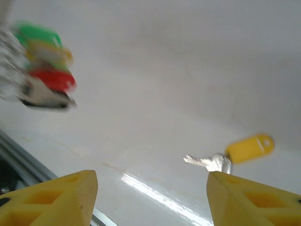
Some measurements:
How much more must the gripper move forward for its fingers to be level with the loose key seen at (x=228, y=158) (centimetres)? That'd be 9.2cm.
